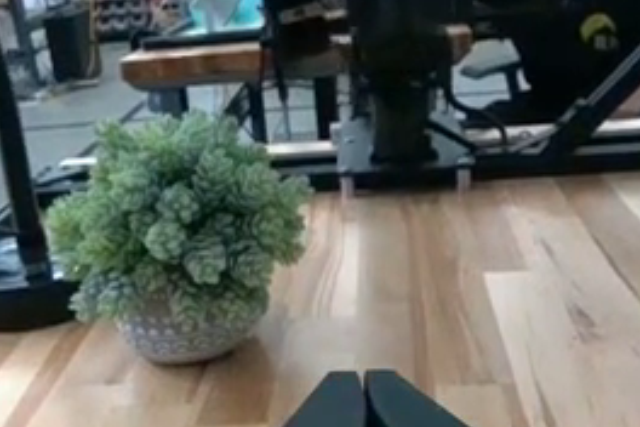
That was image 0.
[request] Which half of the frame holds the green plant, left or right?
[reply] left
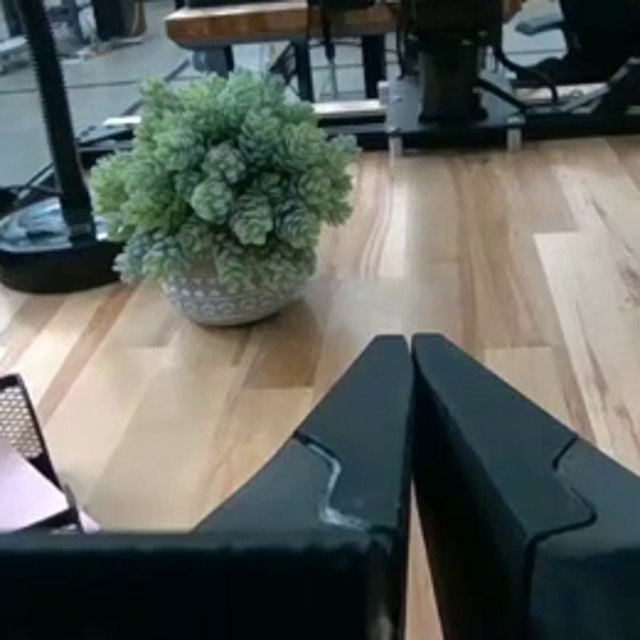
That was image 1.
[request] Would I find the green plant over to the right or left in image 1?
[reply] left
